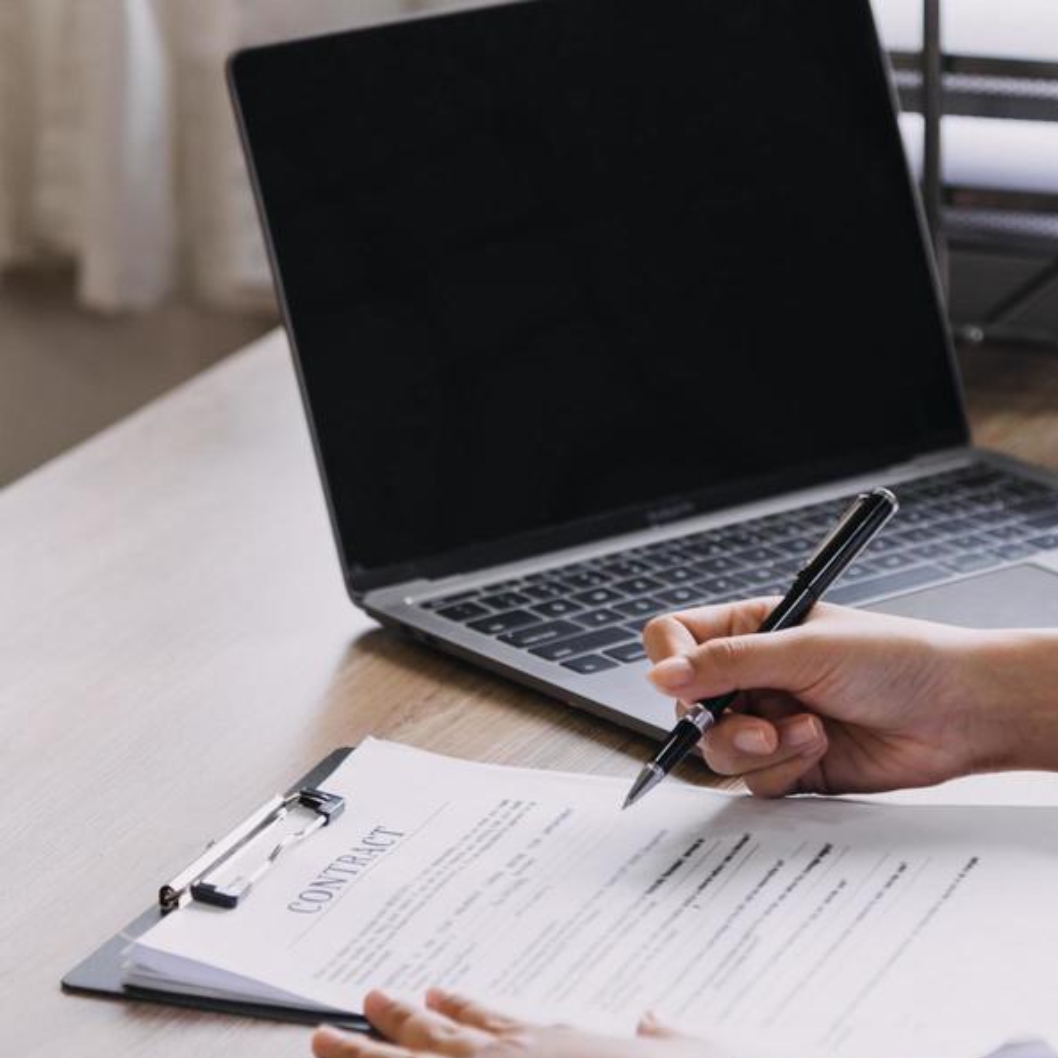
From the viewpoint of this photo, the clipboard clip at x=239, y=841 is 1.036 m away.
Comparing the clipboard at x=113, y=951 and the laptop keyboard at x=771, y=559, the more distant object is the laptop keyboard.
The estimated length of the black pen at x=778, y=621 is 0.133 m.
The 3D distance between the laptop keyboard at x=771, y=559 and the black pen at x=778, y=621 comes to 0.155 m.
